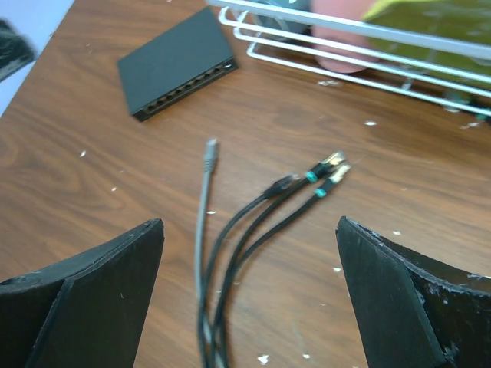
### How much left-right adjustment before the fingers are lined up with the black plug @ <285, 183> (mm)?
Right by 38 millimeters

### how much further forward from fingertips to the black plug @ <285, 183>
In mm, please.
~134 millimeters

